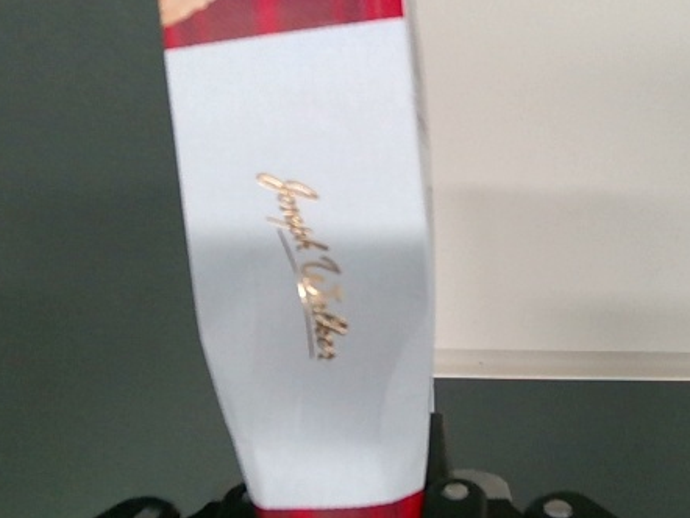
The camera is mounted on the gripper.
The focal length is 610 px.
Question: Are the camera and the red cookie box @ (309, 266) less than 4 cm apart?
Answer: no

Question: In terms of depth, which comes first from the camera: the point at (74, 256) or the point at (270, 493)?
Answer: the point at (270, 493)

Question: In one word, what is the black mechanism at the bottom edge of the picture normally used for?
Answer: Gripping

Question: How much distance separates the camera from the tray @ (639, 172)? I need it in centimetres. No need to be exact.
Answer: 38 cm

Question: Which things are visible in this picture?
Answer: Printed package, cream tray-like object, gripper, dark surface

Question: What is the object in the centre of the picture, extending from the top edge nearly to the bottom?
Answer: A white and red box

Question: Is the point at (222, 228) in front of the point at (41, 194), as seen from the camera?
Answer: yes

